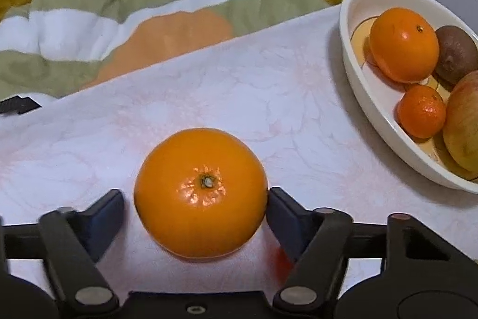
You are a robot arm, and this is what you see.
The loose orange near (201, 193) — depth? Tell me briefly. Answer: The estimated depth of the loose orange near (201, 193) from the camera is 13.0 centimetres.
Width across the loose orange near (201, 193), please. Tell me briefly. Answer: Edge to edge, the loose orange near (201, 193) spans 5.4 centimetres.
